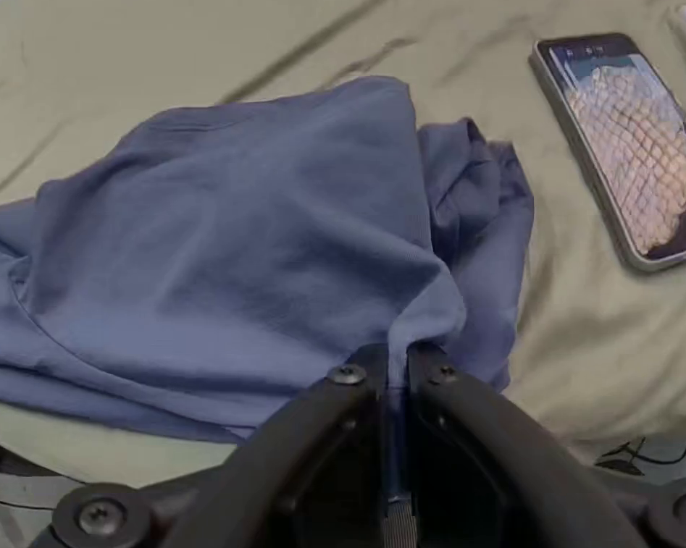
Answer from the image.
| depth at the surface at x=492, y=402 | 7.8 centimeters |
| depth at the surface at x=592, y=426 | 13.3 centimeters |
| depth at the surface at x=324, y=305 | 14.1 centimeters |
| depth at the surface at x=261, y=368 | 14.2 centimeters |
| depth at the surface at x=106, y=456 | 17.1 centimeters |
